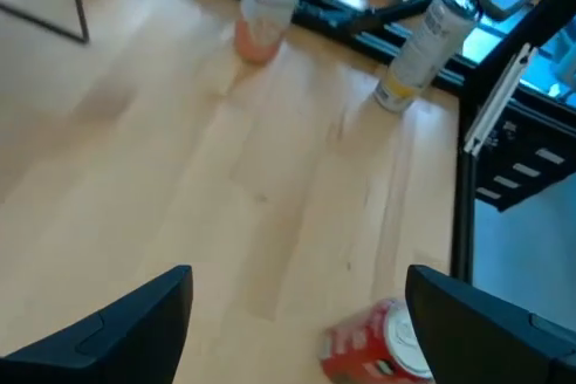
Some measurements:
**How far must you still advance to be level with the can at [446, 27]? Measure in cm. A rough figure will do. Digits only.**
37

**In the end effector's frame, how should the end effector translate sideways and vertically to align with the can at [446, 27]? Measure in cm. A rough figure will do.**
20 right, 11 up

